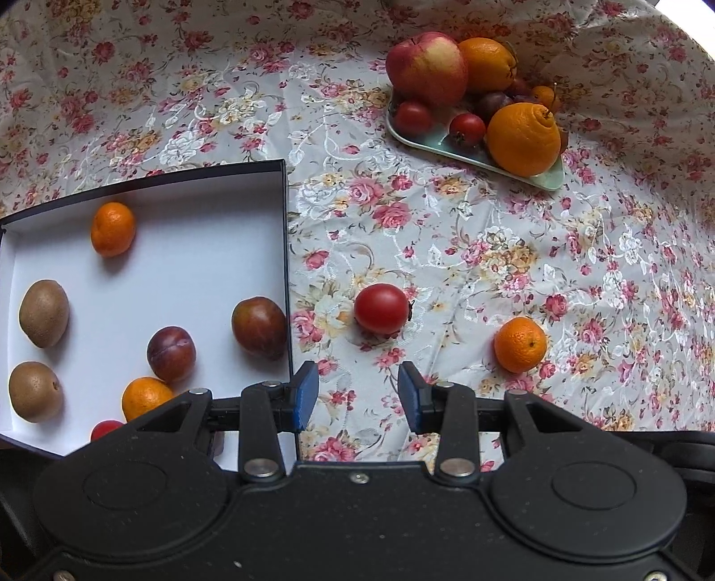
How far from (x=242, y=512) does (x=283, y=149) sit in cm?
27.0

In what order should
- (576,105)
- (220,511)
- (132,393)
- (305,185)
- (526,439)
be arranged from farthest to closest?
(576,105) > (305,185) > (132,393) > (526,439) > (220,511)

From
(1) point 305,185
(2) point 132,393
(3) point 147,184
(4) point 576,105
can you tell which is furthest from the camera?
(4) point 576,105

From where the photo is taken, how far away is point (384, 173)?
26.2 cm

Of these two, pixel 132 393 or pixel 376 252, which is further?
pixel 376 252

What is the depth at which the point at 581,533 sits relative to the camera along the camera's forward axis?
35 mm

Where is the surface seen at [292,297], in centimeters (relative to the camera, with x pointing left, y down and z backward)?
(4.8, 0.5, -23.1)

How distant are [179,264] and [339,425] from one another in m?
0.16

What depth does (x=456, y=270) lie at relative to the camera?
0.809 ft

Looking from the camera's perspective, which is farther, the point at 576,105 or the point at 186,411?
the point at 576,105

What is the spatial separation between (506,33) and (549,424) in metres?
0.36

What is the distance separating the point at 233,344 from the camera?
21.6 cm

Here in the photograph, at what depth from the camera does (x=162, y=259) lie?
0.22m

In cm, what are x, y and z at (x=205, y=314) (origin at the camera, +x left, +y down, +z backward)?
(11.0, 1.6, -21.8)

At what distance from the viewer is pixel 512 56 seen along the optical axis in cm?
24.3

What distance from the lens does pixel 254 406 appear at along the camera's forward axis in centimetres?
8.5

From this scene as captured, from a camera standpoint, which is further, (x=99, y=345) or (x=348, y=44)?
(x=348, y=44)

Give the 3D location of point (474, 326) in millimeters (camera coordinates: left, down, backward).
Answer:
(-84, 27, -238)

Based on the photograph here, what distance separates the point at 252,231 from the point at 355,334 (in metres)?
0.11

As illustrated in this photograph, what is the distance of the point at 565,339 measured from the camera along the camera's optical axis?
9.60 inches

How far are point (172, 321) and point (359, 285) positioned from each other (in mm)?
140

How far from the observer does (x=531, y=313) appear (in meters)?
0.24

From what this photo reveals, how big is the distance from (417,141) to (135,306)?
27.1cm
